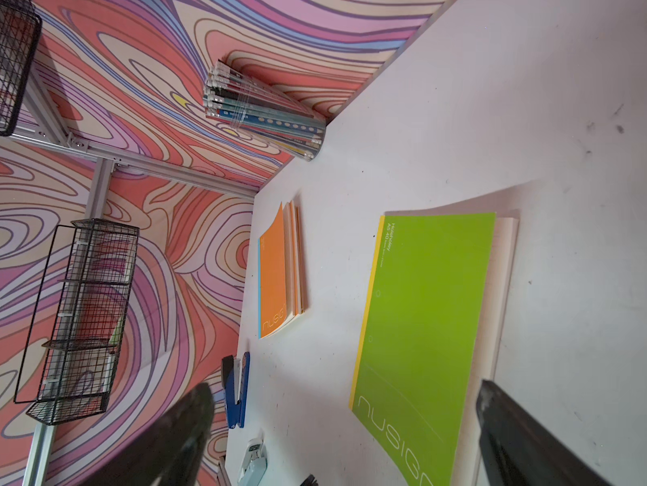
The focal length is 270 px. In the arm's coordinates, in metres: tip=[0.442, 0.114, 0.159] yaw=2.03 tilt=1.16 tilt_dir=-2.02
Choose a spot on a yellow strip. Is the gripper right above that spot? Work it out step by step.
Yellow strip: at (379, 238)
Going straight down, the gripper lands at: (534, 377)
Error right in the picture ≈ -0.139 m
Error up in the picture ≈ 0.130 m
Picture right, in the arm's axes = (cos(yaw), sin(yaw)) = (cos(2.03), sin(2.03)) = (-0.443, 0.896)
Picture up, in the arm's axes = (-sin(yaw), cos(yaw)) = (-0.896, -0.443)
Move = error right · picture right + error up · picture up = -0.139 · (-0.443, 0.896) + 0.130 · (-0.896, -0.443) = (-0.055, -0.182) m
New position = tip + move = (0.442, 0.114) + (-0.055, -0.182) = (0.387, -0.068) m
Length of the move = √((-0.055)² + (-0.182)²) = 0.190 m
Lined up (within 0.02 m)? 0.190 ≥ 0.02, so no
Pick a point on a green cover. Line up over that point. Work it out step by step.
Green cover: at (430, 262)
Going straight down, the gripper lands at: (534, 377)
Error right in the picture ≈ -0.070 m
Error up in the picture ≈ 0.087 m
Picture right, in the arm's axes = (cos(yaw), sin(yaw)) = (cos(2.03), sin(2.03)) = (-0.443, 0.896)
Picture up, in the arm's axes = (-sin(yaw), cos(yaw)) = (-0.896, -0.443)
Move = error right · picture right + error up · picture up = -0.070 · (-0.443, 0.896) + 0.087 · (-0.896, -0.443) = (-0.047, -0.101) m
New position = tip + move = (0.442, 0.114) + (-0.047, -0.101) = (0.395, 0.013) m
Length of the move = √((-0.047)² + (-0.101)²) = 0.111 m
Lined up before moving (within 0.02 m)? 0.111 ≥ 0.02, so no
